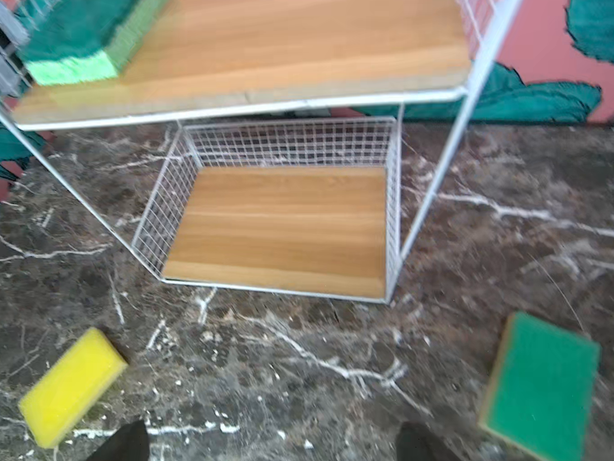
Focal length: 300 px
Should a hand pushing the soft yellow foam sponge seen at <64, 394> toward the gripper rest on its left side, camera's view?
yes

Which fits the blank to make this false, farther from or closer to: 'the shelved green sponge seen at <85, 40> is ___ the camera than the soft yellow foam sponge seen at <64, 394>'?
farther from

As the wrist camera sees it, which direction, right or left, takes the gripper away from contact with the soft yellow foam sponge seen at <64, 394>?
right

